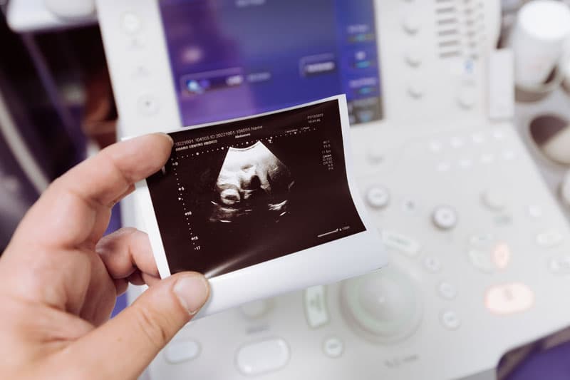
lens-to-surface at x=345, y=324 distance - 13.9 in
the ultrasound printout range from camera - 12.2 in
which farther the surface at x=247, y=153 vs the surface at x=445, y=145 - the surface at x=445, y=145
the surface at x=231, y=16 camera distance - 14.7 in
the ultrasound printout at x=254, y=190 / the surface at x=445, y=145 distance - 6.1 in
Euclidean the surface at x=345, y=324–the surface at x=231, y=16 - 7.3 in
